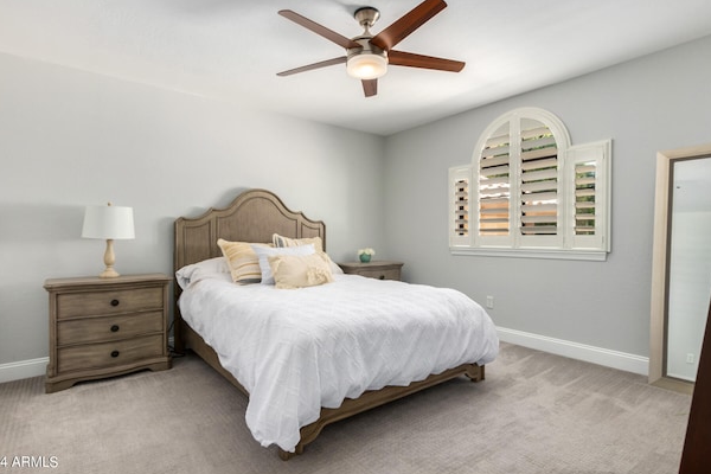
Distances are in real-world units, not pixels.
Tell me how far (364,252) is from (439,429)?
110 inches

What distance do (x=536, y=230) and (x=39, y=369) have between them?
452cm

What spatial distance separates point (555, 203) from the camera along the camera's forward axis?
3.64m

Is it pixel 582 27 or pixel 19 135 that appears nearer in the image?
pixel 582 27

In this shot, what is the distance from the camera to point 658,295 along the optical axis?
3006 millimetres

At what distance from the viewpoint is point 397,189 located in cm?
537

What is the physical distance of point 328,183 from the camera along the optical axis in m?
4.99

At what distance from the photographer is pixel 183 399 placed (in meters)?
2.69

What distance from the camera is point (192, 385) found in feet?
9.65

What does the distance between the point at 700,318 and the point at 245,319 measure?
3222 millimetres

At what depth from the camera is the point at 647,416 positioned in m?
2.44

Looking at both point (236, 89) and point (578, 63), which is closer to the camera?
point (578, 63)

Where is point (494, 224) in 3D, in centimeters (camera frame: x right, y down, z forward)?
(149, -13, 416)

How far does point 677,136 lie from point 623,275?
1.14m

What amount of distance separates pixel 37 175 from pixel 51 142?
300 mm

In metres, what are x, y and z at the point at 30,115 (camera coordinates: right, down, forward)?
(-2.65, -0.99, 3.14)

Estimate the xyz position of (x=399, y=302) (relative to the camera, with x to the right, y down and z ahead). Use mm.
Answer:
(303, 448, 2656)

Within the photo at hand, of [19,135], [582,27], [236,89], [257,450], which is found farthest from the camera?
[236,89]

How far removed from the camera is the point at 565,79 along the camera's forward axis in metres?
3.54

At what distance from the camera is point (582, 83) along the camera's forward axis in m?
3.45

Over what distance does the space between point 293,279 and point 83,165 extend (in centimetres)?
209

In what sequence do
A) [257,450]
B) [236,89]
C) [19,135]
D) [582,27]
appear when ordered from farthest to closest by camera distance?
1. [236,89]
2. [19,135]
3. [582,27]
4. [257,450]

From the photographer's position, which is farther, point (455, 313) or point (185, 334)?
point (185, 334)
